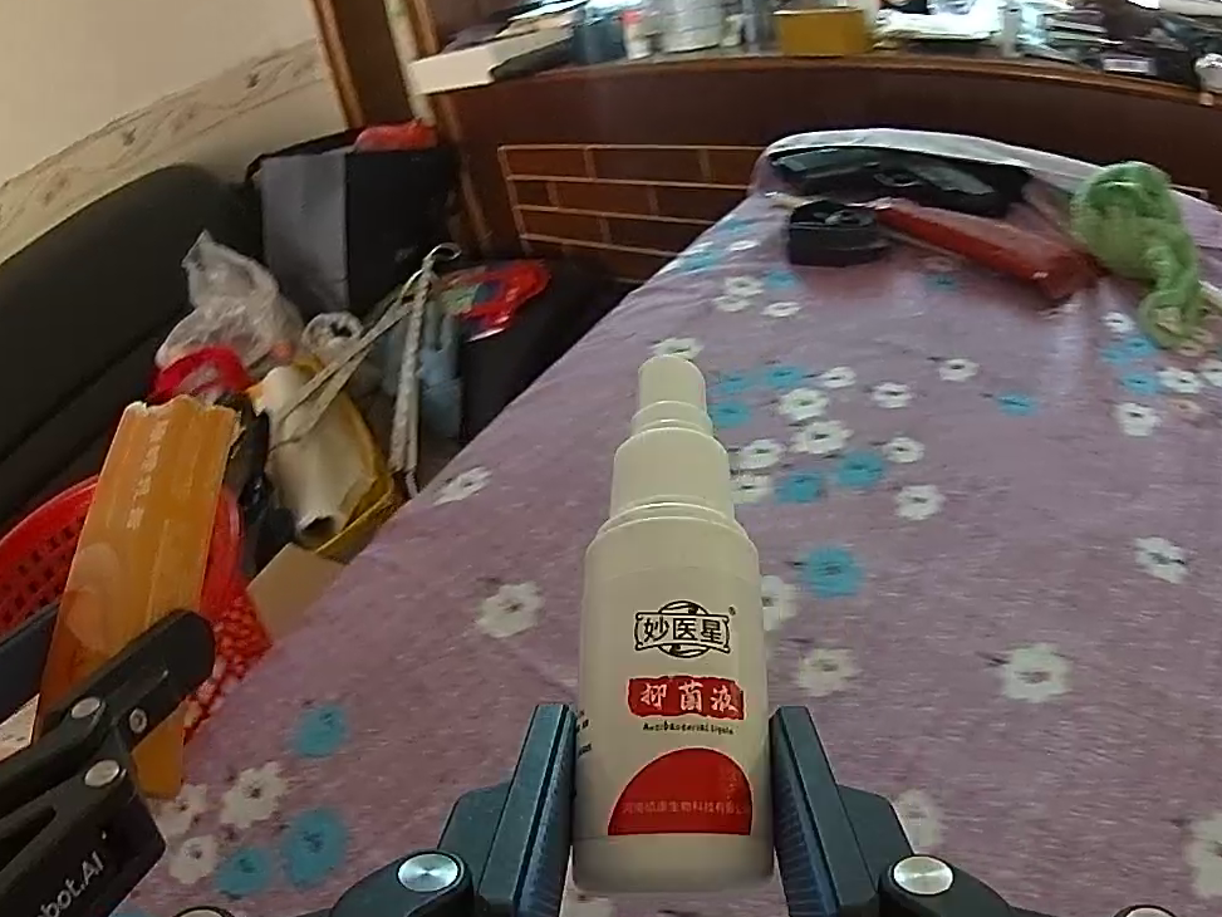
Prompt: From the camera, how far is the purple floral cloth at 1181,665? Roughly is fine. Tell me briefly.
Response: Approximately 215 mm.

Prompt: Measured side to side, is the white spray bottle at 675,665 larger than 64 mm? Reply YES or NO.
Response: NO

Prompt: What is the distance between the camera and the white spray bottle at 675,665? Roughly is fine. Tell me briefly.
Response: Somewhere near 110 mm.

